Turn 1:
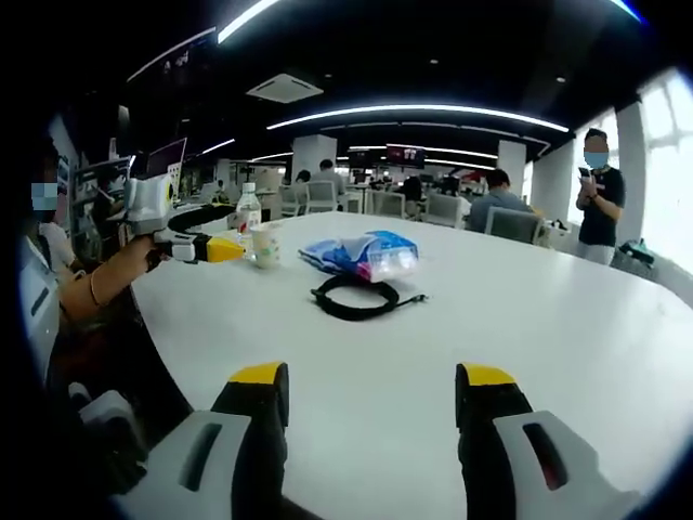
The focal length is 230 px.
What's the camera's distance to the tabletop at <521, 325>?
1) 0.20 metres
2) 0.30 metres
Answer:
2
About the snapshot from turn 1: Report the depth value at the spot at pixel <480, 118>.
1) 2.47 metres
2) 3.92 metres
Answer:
2
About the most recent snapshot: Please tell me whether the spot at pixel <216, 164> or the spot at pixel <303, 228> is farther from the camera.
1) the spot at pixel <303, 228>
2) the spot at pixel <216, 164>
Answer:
2
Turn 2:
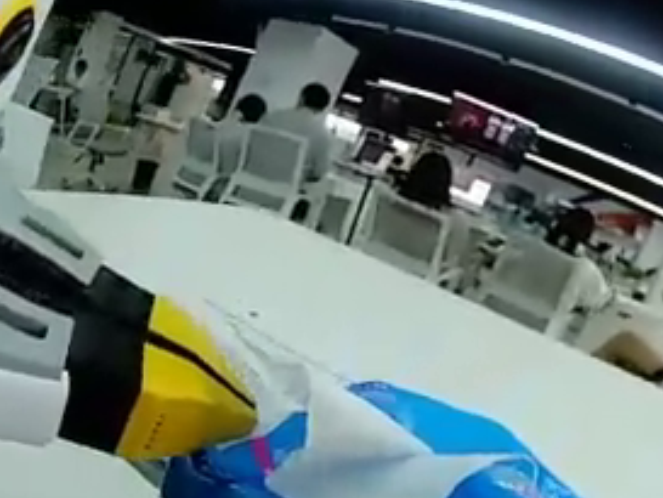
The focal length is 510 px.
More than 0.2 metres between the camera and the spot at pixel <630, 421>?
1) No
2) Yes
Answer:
2
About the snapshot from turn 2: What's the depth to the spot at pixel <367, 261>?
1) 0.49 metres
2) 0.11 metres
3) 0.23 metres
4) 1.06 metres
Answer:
4
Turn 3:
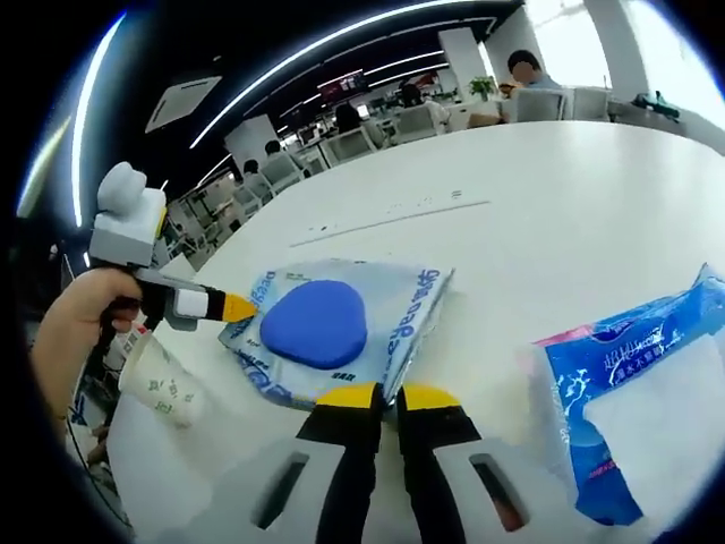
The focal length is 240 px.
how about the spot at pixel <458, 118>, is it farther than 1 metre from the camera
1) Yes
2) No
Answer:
1
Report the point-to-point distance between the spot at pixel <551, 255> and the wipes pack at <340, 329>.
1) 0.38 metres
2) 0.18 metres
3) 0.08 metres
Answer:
2
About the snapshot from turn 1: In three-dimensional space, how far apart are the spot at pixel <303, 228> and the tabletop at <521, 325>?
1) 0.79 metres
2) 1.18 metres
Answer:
1
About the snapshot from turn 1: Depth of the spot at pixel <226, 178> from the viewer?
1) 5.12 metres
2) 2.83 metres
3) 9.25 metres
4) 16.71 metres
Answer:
1
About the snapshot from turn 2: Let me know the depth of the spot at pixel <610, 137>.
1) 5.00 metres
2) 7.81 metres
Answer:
1
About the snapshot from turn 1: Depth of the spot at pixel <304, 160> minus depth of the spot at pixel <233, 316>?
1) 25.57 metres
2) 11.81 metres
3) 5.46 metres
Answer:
3
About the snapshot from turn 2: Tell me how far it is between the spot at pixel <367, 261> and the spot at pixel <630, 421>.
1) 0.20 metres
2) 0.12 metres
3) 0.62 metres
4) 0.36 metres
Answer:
3
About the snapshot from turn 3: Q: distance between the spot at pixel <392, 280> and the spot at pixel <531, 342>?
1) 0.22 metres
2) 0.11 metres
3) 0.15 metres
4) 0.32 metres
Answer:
2
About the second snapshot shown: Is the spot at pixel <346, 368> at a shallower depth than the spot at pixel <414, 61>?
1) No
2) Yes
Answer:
2
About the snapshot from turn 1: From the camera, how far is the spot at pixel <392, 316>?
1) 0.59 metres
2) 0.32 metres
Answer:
2
